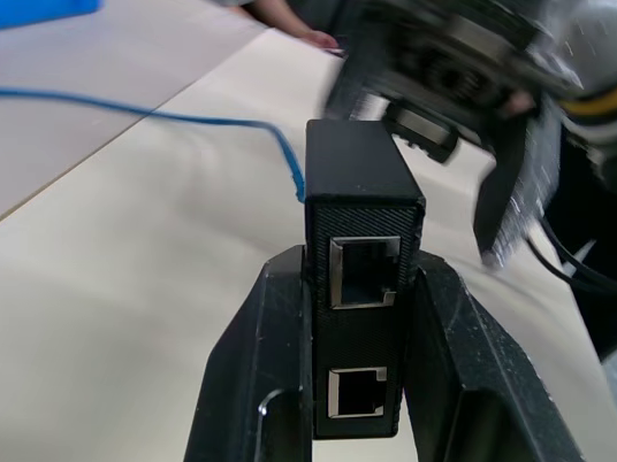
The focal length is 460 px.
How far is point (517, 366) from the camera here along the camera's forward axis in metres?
0.063

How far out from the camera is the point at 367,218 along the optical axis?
73mm

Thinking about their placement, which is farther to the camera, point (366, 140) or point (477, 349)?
point (366, 140)

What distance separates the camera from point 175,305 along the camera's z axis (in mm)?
232

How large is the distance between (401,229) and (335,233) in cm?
1.1

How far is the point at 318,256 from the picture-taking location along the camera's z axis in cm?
7.5

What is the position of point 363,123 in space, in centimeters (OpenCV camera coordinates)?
(1.2, -2.4, 10.4)

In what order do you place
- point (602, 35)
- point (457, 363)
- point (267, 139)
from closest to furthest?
point (457, 363), point (602, 35), point (267, 139)

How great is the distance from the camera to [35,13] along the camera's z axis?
408 mm

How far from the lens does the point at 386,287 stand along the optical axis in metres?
0.078

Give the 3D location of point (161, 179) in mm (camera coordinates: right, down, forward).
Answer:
(-98, -34, 307)

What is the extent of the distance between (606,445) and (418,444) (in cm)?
26.9

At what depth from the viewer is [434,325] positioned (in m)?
0.070

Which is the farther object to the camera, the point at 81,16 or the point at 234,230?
the point at 81,16

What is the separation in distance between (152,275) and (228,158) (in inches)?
5.48

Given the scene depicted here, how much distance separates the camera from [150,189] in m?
0.296

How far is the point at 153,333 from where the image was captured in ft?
0.705

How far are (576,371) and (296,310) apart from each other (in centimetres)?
31.8

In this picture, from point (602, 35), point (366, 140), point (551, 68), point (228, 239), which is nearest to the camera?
point (366, 140)

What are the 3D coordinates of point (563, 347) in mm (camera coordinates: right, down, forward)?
(185, 85, 325)

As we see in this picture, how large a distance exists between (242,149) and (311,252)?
307mm

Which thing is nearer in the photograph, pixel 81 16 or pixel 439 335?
pixel 439 335

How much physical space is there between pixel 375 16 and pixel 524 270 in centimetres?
30.5
